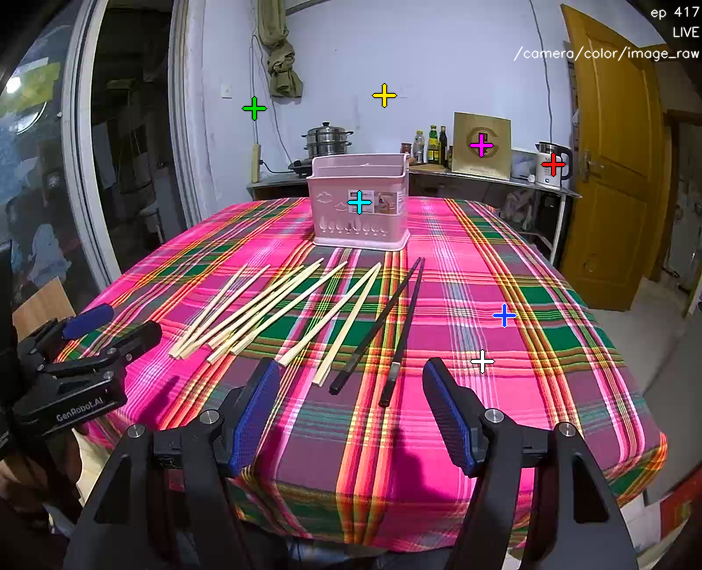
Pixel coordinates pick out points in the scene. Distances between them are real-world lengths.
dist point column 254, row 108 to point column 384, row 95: 32 in
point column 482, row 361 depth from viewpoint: 8 in
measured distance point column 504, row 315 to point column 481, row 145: 45 in
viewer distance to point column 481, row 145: 40 in
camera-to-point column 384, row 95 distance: 53 in
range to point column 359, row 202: 14 in
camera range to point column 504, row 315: 10 in
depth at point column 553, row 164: 36 in
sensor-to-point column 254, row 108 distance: 49 in
